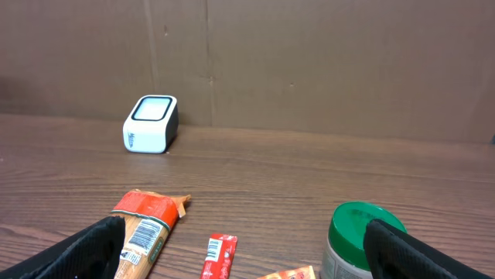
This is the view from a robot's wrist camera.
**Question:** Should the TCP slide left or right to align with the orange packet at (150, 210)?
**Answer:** left

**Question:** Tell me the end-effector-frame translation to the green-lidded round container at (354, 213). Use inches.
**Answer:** right by 4.2 inches / down by 3.8 inches / forward by 4.7 inches

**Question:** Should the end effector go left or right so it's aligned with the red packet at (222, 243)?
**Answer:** left

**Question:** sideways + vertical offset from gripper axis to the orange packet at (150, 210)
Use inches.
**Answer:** left by 4.8 inches / down by 5.7 inches

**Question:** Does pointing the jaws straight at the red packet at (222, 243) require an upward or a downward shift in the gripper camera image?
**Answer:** down

